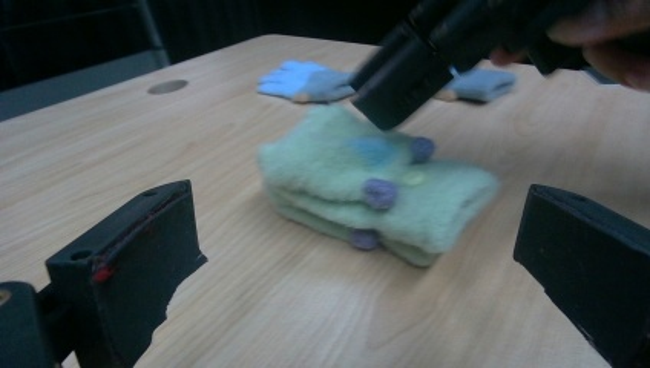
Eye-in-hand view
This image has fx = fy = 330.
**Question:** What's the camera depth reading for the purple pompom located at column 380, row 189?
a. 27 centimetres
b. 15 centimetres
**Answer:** b. 15 centimetres

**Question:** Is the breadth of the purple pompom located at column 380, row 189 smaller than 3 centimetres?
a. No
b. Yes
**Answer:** b. Yes

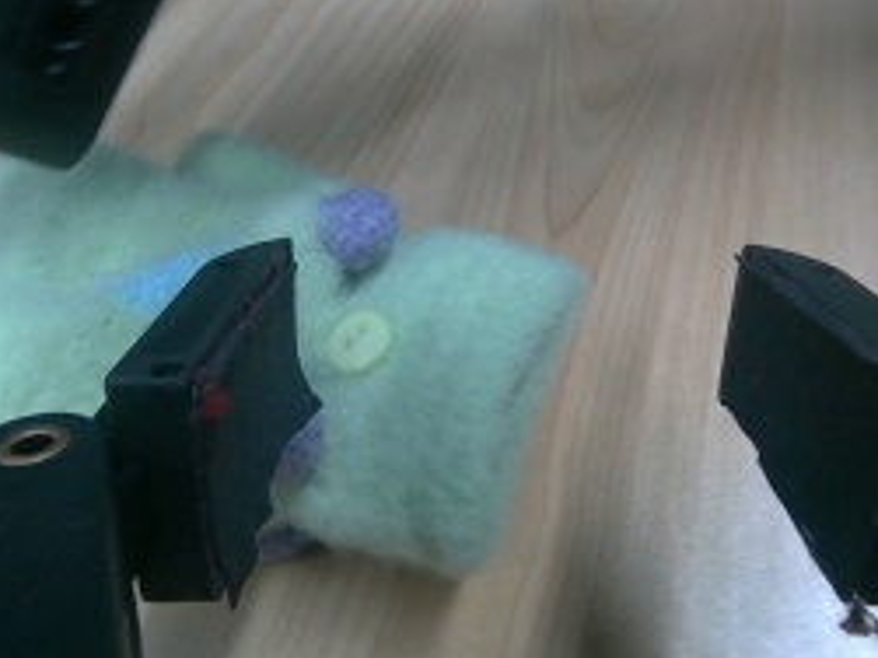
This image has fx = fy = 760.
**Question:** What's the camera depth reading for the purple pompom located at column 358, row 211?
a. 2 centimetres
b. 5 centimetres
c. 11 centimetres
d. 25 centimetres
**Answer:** c. 11 centimetres

